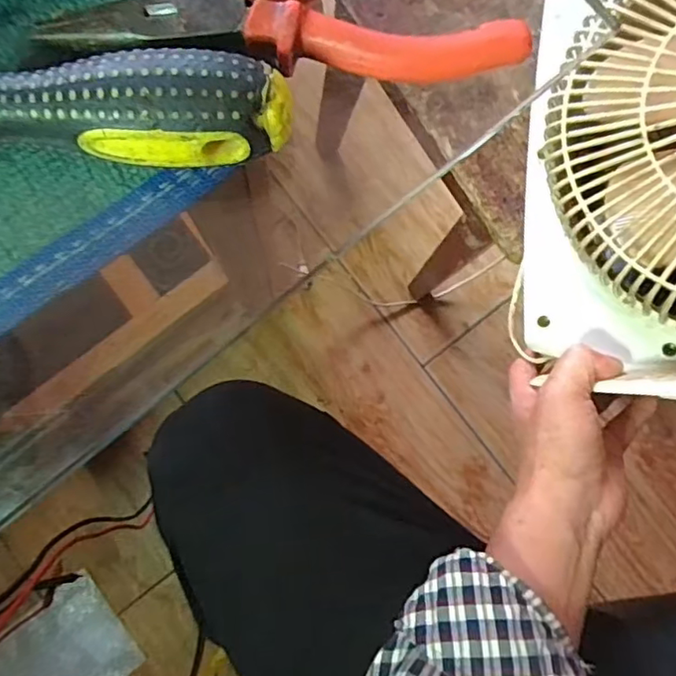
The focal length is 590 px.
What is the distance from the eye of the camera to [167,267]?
77.3cm

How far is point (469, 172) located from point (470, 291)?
349 mm

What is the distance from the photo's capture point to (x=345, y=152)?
82.3 centimetres

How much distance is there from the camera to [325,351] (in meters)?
0.781

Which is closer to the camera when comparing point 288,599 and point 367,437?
point 288,599

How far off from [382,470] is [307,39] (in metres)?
0.313

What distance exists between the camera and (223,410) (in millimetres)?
392

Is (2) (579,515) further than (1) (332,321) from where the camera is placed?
No

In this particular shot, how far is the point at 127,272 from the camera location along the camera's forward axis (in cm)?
61.2

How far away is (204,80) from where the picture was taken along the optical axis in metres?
0.149

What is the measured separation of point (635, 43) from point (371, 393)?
51.3 centimetres

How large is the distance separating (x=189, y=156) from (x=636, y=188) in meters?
0.290

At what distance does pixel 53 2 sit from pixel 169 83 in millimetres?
77

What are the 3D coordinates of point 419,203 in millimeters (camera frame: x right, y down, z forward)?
(115, -192, 836)

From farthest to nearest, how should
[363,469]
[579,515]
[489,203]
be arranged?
[489,203] > [363,469] > [579,515]

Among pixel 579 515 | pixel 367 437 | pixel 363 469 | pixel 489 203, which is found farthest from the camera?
pixel 367 437

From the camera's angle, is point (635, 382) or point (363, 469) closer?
point (635, 382)

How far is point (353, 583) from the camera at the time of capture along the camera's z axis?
39.3cm

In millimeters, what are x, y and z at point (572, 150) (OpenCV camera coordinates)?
(147, -118, 370)

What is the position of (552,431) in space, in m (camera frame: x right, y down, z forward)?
(0.131, 0.057, 0.369)

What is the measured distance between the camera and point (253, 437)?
0.398m

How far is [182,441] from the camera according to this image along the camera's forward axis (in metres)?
0.378

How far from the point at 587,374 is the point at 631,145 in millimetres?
141
